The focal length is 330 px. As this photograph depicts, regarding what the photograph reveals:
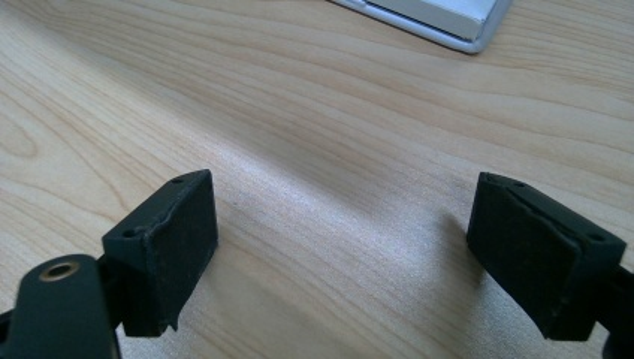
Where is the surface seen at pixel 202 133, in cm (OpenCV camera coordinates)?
(-4.2, -1.7, 12.0)

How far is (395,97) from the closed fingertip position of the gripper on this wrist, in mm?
47

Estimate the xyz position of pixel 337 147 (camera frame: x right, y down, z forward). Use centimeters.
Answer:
(0.7, -1.1, 11.7)

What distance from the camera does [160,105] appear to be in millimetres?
126

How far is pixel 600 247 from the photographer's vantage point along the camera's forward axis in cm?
5.8

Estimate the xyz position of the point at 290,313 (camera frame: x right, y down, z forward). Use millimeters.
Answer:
(-7, 38, 92)

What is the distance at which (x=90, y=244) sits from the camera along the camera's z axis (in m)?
0.101

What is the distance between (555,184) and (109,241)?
132 millimetres

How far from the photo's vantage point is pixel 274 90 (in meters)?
0.129

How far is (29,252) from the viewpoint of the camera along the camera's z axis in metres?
0.100

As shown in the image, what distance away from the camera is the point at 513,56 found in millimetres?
139

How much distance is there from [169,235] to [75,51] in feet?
0.400

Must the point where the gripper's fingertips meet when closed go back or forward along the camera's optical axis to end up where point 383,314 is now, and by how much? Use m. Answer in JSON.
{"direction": "back", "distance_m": 0.020}

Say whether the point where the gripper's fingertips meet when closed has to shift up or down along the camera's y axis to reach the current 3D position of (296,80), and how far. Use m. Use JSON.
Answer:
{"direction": "up", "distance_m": 0.047}

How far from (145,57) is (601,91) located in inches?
7.42

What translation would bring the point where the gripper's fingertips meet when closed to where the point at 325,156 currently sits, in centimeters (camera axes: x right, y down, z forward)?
(-0.6, -1.5, 0.4)

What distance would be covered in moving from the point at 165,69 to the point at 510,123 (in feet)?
0.457

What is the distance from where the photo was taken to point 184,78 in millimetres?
132

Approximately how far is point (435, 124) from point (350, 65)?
0.043 metres

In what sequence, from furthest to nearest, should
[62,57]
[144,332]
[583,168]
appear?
[62,57] > [583,168] > [144,332]

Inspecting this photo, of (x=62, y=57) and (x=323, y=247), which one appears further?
(x=62, y=57)

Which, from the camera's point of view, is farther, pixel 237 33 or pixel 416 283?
pixel 237 33

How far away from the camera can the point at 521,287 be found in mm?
71

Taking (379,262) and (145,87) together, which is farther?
(145,87)

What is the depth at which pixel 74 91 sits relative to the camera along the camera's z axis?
0.129 meters

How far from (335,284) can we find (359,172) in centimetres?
3.9

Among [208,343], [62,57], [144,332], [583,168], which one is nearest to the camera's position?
[144,332]
